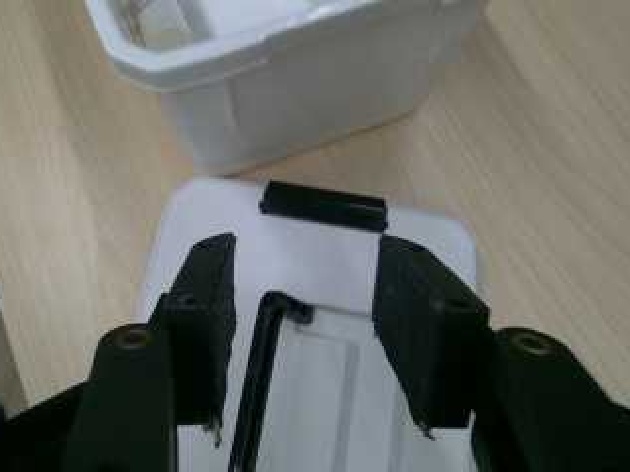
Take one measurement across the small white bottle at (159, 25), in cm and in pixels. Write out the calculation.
Real size ≈ 3.2 cm
Edge pixels: (138, 25), (188, 25)
Apparent size = 188 - 138 = 50 px
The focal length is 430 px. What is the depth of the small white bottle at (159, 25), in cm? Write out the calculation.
Distance from the camera = focal length × real size / apparent size = 430 × 3.2 / 50 = 27.5 cm
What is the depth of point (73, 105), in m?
0.287
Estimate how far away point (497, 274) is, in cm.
25.6
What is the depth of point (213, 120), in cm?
17.7
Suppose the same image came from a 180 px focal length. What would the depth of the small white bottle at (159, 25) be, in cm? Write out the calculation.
Distance from the camera = focal length × real size / apparent size = 180 × 3.2 / 50 = 11.5 cm
